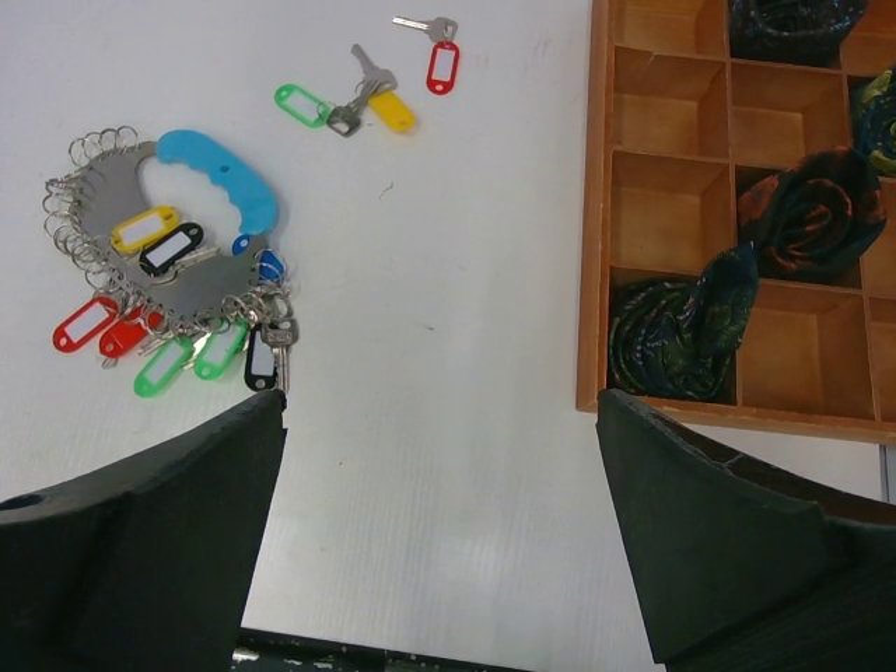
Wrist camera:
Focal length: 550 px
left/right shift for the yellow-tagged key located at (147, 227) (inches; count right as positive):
-8.2
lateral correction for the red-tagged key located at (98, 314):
left
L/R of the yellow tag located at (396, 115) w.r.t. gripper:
left
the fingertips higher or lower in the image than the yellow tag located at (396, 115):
lower
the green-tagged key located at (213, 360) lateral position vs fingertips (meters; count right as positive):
-0.152
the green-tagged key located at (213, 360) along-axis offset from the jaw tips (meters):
0.134
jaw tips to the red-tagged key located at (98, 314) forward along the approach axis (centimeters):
16.8
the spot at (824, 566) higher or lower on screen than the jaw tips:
lower
